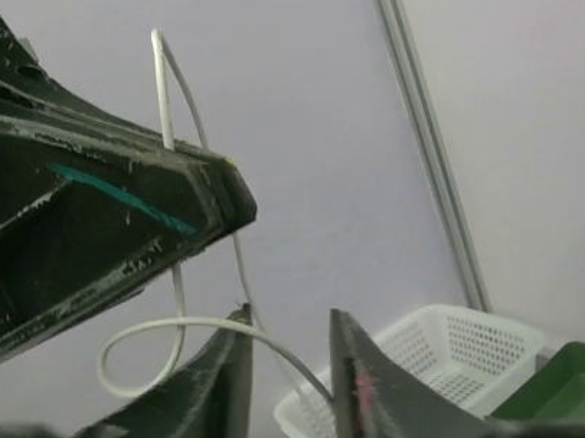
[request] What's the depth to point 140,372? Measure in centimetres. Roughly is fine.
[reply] 77
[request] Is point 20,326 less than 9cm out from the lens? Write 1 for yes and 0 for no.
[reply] 0
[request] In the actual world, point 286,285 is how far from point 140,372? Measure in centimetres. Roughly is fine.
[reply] 24
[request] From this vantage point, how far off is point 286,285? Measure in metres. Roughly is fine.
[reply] 0.86
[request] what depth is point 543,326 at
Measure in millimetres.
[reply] 905
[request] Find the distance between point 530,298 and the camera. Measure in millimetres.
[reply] 903
